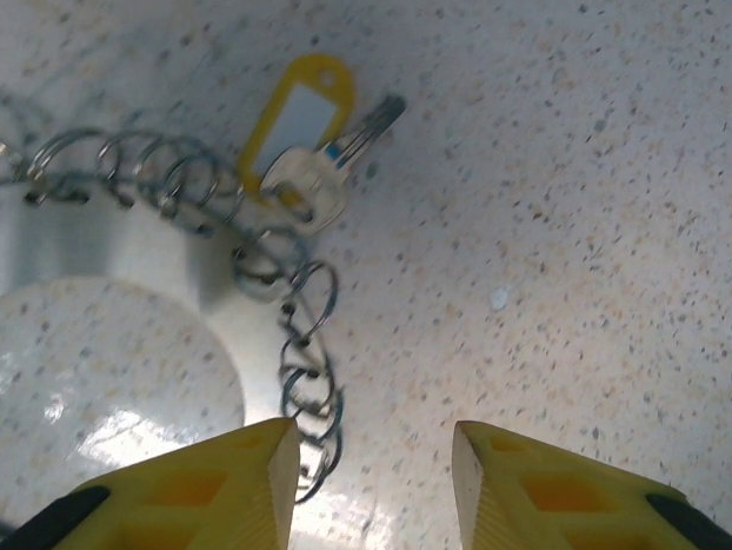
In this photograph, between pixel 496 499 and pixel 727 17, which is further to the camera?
pixel 727 17

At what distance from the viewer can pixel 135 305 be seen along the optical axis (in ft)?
0.45

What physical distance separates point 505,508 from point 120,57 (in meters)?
0.14

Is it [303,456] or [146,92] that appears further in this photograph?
[303,456]

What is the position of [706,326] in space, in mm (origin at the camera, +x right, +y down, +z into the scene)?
(140, 21, 185)

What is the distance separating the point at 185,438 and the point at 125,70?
4.36 inches

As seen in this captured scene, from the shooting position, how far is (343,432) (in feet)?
0.51

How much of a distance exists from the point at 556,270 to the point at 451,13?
3.69 inches

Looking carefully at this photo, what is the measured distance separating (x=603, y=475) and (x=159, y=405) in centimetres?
12.5

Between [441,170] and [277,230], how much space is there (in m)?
0.06

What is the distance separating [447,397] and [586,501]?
97 millimetres

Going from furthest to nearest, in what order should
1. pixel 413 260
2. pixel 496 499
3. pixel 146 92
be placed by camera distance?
pixel 413 260 → pixel 146 92 → pixel 496 499

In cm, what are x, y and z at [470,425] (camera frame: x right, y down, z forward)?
(1.9, 2.8, 8.5)

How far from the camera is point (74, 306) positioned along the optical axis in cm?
13.3

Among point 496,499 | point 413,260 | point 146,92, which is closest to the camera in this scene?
point 496,499

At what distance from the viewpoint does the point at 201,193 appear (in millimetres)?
136

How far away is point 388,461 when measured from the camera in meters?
0.16

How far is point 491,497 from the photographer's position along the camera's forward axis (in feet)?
0.22

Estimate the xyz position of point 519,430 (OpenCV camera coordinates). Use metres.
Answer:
(0.058, 0.059, 0.172)

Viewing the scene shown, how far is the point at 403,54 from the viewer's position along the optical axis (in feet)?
0.47

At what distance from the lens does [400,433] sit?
16.1cm

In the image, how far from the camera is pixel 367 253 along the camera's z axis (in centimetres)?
14.9

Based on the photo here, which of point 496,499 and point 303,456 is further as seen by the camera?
point 303,456
